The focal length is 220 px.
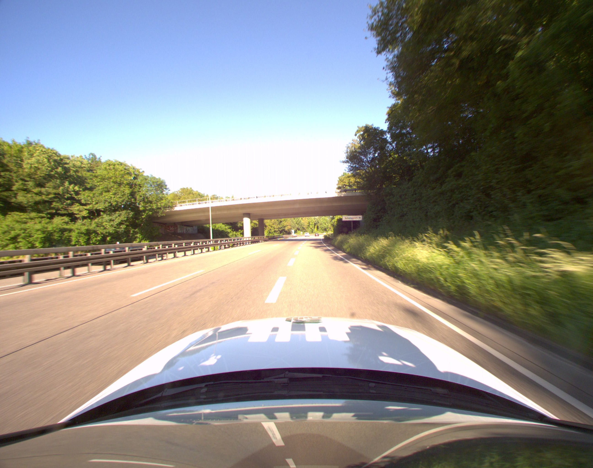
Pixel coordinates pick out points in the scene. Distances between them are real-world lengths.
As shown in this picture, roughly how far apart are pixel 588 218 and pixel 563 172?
6.04ft

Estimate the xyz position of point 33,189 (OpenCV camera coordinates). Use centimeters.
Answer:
(-3278, -526, 2724)

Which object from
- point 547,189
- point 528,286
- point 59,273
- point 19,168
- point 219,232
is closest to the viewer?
point 528,286

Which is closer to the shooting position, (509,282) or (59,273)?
(509,282)

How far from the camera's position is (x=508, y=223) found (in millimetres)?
8244

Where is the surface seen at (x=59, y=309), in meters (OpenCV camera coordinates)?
(-5.04, 1.59, 4.64)

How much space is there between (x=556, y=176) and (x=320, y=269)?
8.38 metres

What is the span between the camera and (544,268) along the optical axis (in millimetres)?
3178

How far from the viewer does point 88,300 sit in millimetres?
5336

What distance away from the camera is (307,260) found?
12.6 meters

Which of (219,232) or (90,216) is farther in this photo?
(219,232)

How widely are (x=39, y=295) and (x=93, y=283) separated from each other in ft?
4.18

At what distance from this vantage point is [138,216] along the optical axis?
33.7 m

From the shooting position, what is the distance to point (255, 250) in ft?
70.4

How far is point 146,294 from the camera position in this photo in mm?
5830

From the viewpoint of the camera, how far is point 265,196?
33593mm

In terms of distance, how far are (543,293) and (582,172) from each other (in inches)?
240

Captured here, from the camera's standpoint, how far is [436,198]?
535 inches

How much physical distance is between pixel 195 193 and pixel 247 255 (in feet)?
223

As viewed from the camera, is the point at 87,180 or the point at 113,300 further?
the point at 87,180

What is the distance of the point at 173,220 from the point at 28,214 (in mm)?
18940

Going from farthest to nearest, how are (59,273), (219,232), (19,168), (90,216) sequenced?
(219,232)
(90,216)
(19,168)
(59,273)

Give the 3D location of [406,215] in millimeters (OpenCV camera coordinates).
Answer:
(8391, -1330, 17609)
